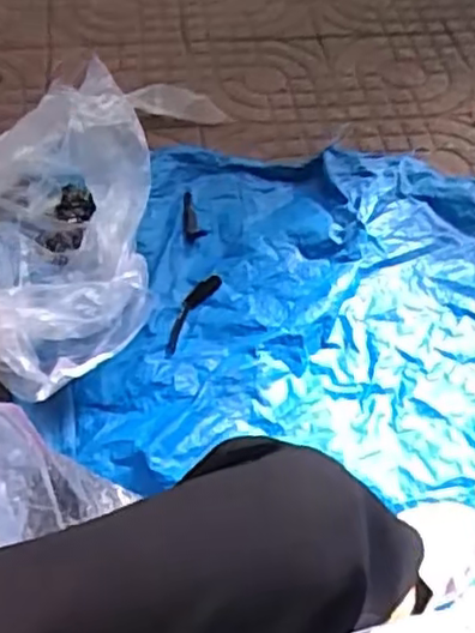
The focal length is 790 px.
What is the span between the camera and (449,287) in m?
1.112

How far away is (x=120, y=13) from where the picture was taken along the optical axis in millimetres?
1525

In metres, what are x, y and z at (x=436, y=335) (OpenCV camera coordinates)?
(0.260, 0.024, 1.051)

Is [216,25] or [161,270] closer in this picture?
[161,270]

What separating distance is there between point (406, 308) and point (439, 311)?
4.6cm

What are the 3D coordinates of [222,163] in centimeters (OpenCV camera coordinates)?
(-2.4, -23.3, 119.7)

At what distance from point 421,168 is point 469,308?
0.245m

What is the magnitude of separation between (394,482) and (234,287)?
330 millimetres

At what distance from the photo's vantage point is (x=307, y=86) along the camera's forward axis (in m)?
1.397

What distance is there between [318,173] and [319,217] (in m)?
0.099

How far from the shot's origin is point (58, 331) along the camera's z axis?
2.930 feet

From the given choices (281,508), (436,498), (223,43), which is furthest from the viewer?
(223,43)

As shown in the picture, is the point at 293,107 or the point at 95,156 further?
the point at 293,107

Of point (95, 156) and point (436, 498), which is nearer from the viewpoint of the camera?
point (436, 498)

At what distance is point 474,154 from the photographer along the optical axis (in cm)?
133.1

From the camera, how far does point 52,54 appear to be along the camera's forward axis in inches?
54.32

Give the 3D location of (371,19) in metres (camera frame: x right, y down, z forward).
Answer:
(0.264, -0.590, 1.576)

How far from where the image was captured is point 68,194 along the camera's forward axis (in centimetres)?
112.6

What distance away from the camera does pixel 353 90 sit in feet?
4.521

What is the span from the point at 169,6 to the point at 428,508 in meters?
1.126

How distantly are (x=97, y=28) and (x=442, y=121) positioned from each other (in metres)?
0.640

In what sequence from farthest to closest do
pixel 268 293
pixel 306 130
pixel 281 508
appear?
pixel 306 130
pixel 268 293
pixel 281 508

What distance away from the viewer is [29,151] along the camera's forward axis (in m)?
1.057
